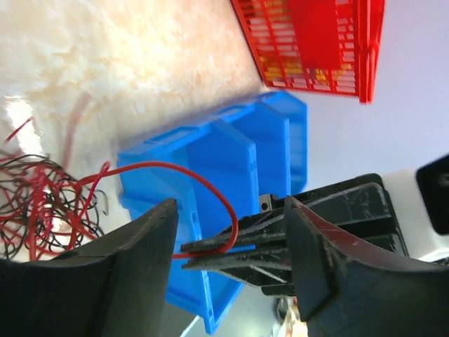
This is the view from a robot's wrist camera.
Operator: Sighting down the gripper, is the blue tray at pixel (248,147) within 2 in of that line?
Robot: no
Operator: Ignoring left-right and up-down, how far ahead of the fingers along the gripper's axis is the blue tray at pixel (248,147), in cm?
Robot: 18.4 cm
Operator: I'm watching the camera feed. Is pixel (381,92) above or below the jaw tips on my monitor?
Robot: above
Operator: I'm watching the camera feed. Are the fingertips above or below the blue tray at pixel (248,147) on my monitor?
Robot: below
